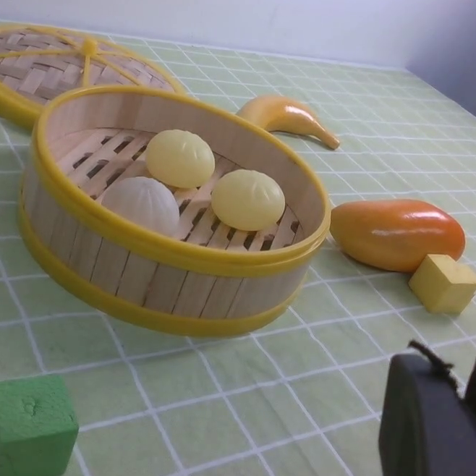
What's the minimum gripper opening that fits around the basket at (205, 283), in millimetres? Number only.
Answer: 190
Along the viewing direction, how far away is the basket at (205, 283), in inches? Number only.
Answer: 15.2
